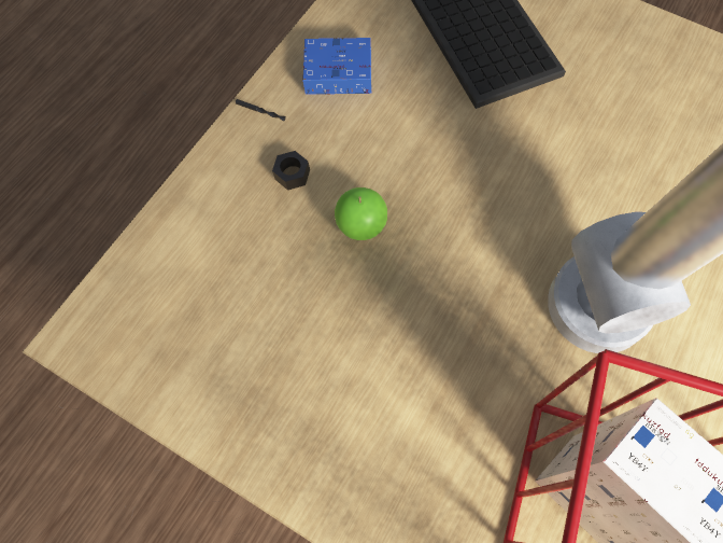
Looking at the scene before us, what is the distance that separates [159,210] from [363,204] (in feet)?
0.83

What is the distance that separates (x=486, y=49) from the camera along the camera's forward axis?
2.606 feet

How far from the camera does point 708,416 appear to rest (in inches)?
24.45

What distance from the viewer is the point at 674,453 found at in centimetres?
40.8

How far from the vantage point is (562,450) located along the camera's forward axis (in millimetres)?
607

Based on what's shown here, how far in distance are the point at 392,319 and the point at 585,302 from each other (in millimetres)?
207

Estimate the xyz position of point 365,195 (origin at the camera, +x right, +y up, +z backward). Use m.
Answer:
(0.005, 0.084, -0.675)

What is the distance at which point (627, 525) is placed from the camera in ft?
1.53

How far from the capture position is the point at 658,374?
0.42 meters

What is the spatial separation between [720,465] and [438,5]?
663 mm

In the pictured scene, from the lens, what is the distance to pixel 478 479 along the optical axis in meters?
0.61

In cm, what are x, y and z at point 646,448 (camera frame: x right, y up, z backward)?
(19.6, -12.2, -41.0)

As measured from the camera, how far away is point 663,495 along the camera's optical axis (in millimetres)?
399

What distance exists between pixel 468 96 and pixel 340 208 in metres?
0.25

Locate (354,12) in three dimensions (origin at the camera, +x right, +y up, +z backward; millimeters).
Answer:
(-9, 360, -848)

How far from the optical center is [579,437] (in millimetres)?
577
